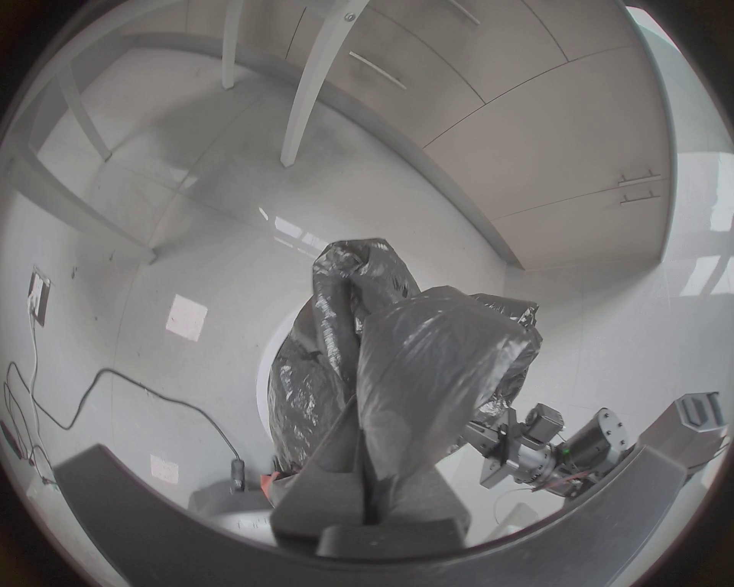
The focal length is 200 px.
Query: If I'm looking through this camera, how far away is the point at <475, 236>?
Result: It's roughly 788 millimetres from the lens.
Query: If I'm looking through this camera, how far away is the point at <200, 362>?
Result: It's roughly 312 millimetres from the lens.
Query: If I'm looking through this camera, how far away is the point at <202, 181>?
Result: It's roughly 316 millimetres from the lens.
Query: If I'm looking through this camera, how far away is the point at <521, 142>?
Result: It's roughly 334 millimetres from the lens.
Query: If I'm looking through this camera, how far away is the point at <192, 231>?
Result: It's roughly 313 millimetres from the lens.
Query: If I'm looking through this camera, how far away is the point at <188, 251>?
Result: It's roughly 309 millimetres from the lens.
